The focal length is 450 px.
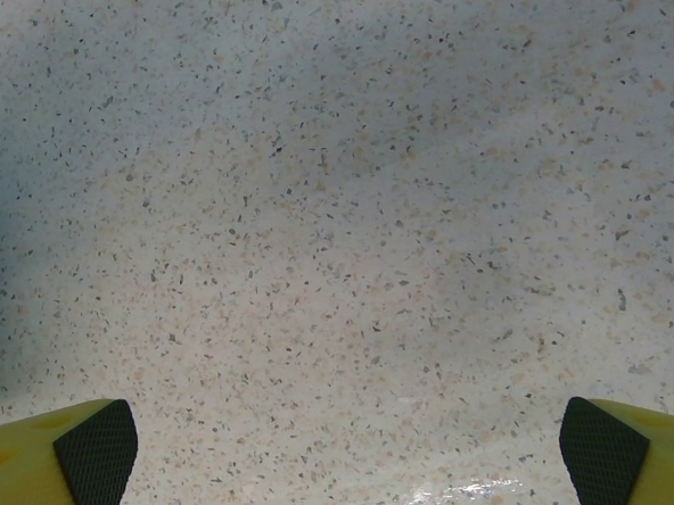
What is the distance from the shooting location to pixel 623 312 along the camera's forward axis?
16.0 centimetres

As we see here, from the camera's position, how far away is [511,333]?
0.560 ft

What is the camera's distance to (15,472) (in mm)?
63

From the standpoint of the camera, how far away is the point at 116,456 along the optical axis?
0.09 meters

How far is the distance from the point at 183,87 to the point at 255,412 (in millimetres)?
160

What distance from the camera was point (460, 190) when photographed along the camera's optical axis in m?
0.18

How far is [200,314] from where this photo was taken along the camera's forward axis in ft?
0.69

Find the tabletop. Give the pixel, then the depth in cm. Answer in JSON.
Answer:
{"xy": [340, 207], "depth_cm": 19.4}

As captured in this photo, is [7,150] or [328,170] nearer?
[328,170]

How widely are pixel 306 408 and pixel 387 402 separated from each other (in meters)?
0.04

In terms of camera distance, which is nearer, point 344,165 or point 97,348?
point 344,165

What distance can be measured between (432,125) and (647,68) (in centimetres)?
8.1

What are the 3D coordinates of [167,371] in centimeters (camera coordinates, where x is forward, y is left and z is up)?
(21.3, 8.1, -5.7)

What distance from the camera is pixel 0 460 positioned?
0.230 ft

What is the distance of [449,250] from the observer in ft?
0.59

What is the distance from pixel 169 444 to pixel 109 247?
0.334 ft

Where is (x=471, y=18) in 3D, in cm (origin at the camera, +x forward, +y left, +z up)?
(18.4, -5.6, 9.7)

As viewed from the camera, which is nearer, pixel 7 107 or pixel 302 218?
pixel 302 218
